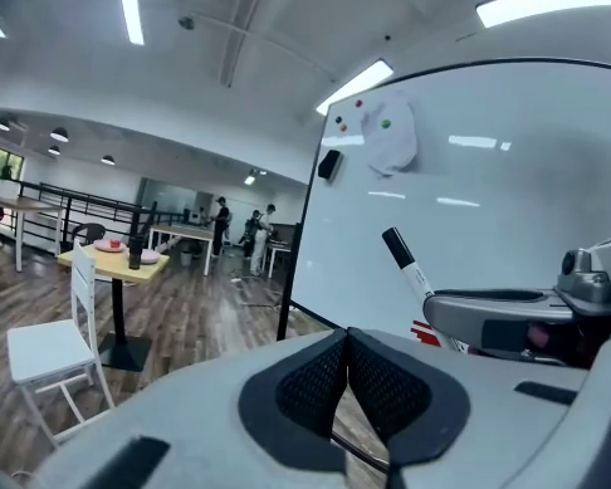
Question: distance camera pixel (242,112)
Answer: 268.7 centimetres

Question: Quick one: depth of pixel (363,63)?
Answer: 167.4 centimetres

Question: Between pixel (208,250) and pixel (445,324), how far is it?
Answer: 402.7 centimetres

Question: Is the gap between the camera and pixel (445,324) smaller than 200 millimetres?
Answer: yes

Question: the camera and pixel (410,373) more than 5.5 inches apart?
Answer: no

